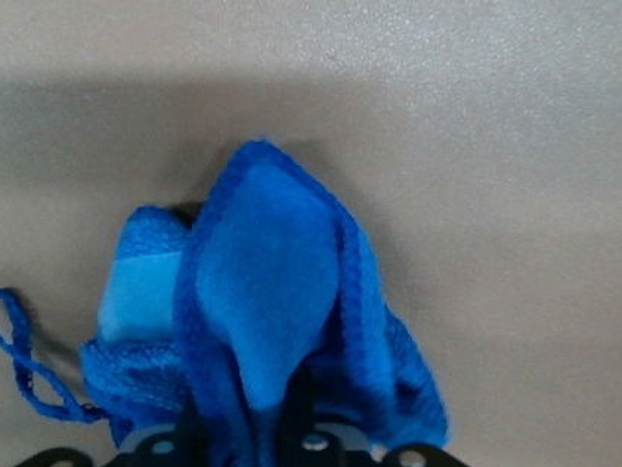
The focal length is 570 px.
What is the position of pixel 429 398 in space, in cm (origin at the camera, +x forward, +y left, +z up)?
(15.2, -3.0, -4.2)

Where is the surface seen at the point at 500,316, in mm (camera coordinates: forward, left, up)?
(171, -55, -24)

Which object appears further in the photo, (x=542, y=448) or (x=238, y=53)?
(x=542, y=448)

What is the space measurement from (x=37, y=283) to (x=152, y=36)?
0.257ft

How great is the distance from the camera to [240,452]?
12.5cm

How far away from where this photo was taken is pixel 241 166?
0.463ft

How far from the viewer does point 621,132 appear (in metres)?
0.157

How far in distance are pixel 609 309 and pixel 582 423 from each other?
0.122 ft

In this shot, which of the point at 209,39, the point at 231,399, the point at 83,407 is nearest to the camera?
the point at 231,399

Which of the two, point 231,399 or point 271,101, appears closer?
point 231,399

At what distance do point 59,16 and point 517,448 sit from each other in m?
0.183

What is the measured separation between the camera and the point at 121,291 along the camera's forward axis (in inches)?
5.60

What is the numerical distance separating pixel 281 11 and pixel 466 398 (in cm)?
12.5

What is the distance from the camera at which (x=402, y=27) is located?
14.8 cm

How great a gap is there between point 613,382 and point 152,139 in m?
0.153

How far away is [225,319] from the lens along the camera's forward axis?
12.9 centimetres

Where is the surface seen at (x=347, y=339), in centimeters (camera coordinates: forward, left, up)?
(13.7, -0.9, -2.5)

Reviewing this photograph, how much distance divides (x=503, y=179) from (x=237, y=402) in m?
0.093

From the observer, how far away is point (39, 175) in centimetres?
15.6

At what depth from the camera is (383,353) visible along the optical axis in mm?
141

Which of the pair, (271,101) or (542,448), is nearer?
(271,101)

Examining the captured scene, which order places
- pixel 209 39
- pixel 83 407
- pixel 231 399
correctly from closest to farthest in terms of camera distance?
1. pixel 231 399
2. pixel 209 39
3. pixel 83 407

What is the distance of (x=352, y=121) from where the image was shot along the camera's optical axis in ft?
0.506
